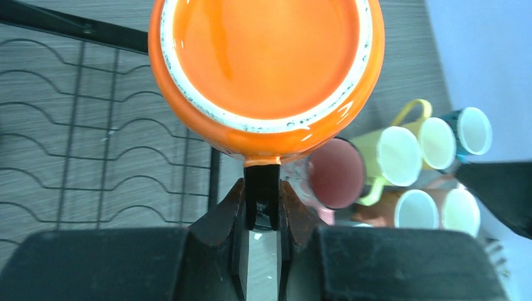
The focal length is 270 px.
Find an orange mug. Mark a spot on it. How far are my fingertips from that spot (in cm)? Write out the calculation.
Where the fingertips would meet: at (261, 184), depth ≈ 14.9 cm
Orange mug: at (266, 69), depth ≈ 9.7 cm
Ahead = object depth - fingertip depth = 9.7 - 14.9 = -5.2 cm
Right of the fingertips ≈ 0.3 cm
Down from the fingertips ≈ -4.7 cm
Straight-line distance = √(ahead² + right² + down²) = √((-5.2)² + 0.3² + (-4.7)²) = 7.0 cm
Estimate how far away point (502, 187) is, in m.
0.22
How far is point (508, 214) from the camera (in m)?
0.22
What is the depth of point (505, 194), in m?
0.22
